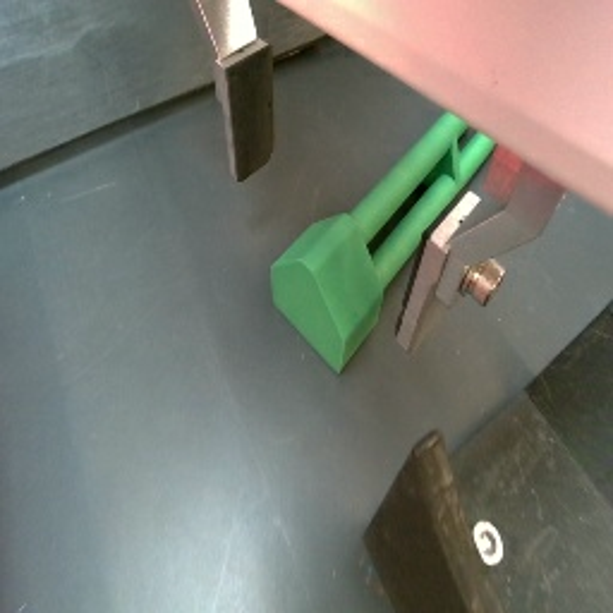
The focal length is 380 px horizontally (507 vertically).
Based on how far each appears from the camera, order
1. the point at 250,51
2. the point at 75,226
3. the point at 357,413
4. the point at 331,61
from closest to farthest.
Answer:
1. the point at 250,51
2. the point at 357,413
3. the point at 75,226
4. the point at 331,61

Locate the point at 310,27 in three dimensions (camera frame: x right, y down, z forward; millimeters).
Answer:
(7, -140, 247)

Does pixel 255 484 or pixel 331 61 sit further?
pixel 331 61

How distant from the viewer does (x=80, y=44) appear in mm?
205

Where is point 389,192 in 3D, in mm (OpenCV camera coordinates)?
(38, -37, 157)

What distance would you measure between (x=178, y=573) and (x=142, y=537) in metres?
0.017

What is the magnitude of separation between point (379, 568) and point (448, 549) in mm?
59

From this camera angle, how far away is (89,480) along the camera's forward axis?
5.54 inches

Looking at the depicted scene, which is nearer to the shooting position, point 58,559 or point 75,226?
point 58,559

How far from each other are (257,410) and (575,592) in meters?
0.115

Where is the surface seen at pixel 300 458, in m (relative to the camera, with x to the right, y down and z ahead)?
(0.000, 0.043, 0.143)

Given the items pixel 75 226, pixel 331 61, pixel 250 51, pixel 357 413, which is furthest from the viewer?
pixel 331 61

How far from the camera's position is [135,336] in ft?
0.546

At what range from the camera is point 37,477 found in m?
0.141

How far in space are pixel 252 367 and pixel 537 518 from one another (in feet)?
0.367

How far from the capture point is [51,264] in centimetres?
18.4

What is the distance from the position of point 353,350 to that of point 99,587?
11.0cm

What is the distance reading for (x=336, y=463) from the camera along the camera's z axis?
0.142 metres

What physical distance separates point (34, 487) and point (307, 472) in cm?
10.3

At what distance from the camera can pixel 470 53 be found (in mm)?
63

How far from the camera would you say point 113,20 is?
0.208 meters

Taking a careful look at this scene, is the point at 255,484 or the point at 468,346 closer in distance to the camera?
the point at 255,484

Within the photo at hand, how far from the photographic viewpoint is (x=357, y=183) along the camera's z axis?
0.204m
